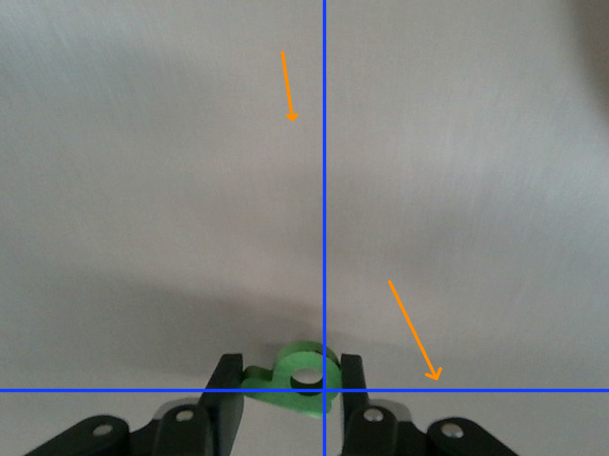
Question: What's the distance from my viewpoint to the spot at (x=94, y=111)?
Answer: 152 millimetres

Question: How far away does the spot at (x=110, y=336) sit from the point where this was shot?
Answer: 170 millimetres

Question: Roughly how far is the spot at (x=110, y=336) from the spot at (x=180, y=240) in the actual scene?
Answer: 47 millimetres

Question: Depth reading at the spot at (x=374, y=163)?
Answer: 159 millimetres

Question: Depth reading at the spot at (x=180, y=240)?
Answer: 163 millimetres

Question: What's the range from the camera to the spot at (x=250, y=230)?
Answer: 163 millimetres

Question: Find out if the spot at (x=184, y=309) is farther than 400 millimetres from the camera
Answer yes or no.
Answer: No

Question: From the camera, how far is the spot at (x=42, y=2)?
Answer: 144 millimetres

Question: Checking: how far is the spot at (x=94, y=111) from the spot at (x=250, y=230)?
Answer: 66 millimetres

